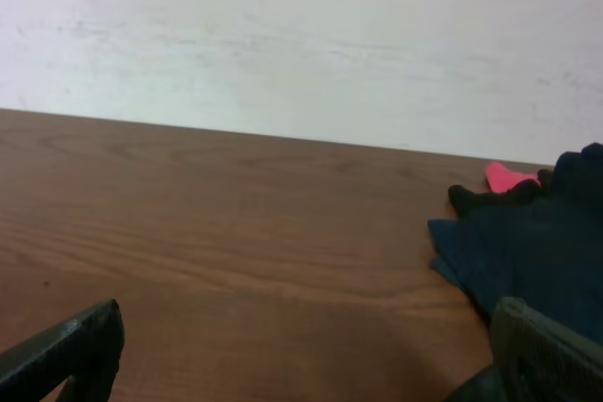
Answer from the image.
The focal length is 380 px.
Q1. Along the gripper's forward direction, how far do the fingertips have left to the navy garment at (x=573, y=252), in millimeters? Roughly is fine. Digits only.
A1. 220

Q2. Tell me the sideways distance I'd have to cover to line up with the navy garment at (x=573, y=252). Measure in millimeters. Roughly is fine. Digits only. Count right as positive.
A2. 248

